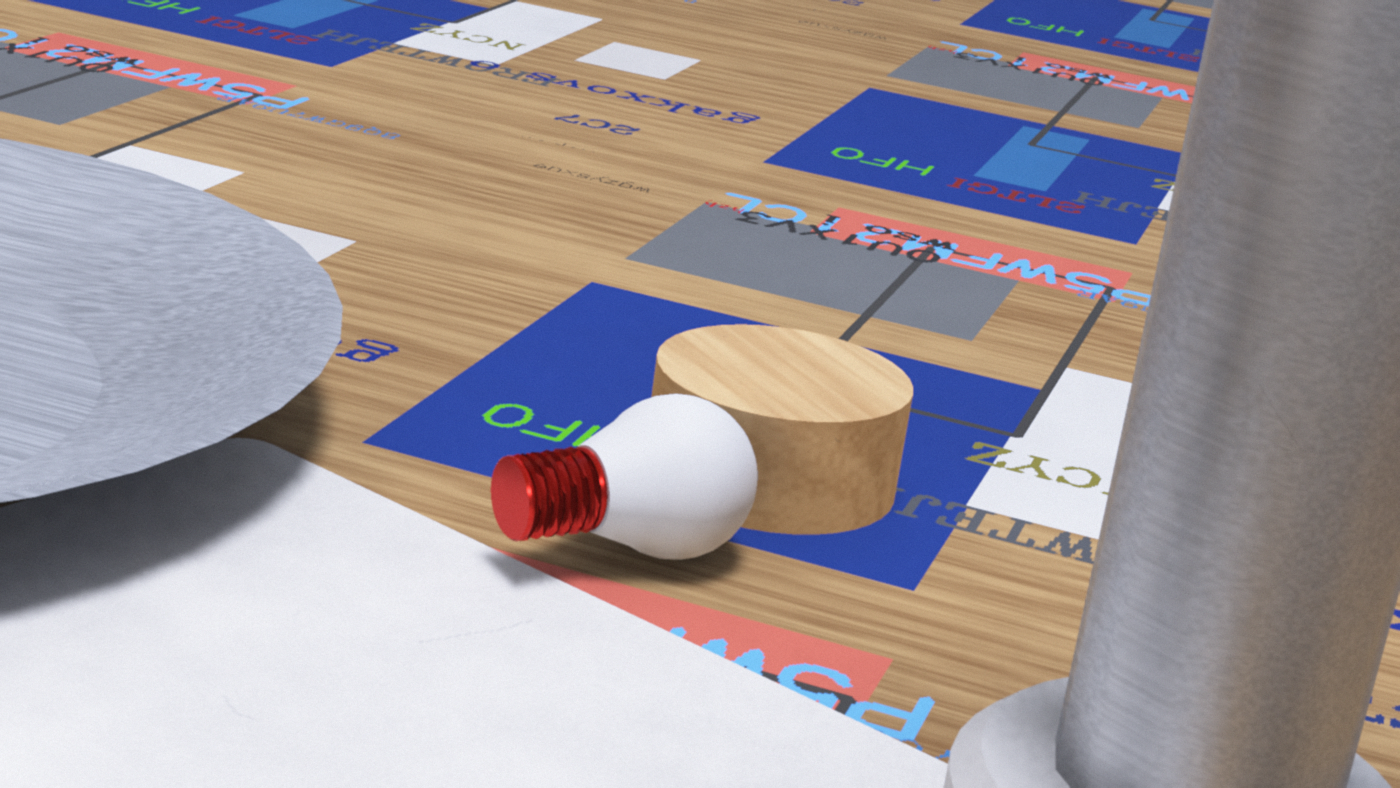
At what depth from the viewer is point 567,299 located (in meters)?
0.59

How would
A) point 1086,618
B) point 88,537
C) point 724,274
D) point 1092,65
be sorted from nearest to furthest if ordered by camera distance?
1. point 1086,618
2. point 88,537
3. point 724,274
4. point 1092,65

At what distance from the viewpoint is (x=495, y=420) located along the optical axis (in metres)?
0.51

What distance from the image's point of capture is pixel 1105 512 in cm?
31.4

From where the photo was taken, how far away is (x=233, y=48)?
783 mm

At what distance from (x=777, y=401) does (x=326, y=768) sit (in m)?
0.14

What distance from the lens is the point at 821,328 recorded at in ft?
1.94

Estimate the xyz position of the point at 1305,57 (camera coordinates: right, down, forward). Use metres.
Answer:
(0.072, -0.040, 0.269)

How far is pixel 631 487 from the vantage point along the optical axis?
430 mm

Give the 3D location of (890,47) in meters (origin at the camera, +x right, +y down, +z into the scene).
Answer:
(0.078, -0.142, 0.924)

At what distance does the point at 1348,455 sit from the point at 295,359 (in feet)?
0.80

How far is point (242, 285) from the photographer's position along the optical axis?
1.676 ft

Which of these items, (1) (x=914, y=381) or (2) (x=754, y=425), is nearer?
(2) (x=754, y=425)

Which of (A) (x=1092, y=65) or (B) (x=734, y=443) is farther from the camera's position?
(A) (x=1092, y=65)

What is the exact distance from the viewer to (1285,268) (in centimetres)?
27.7

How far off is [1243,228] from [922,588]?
18.5 cm

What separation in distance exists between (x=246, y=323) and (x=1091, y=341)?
0.23 m
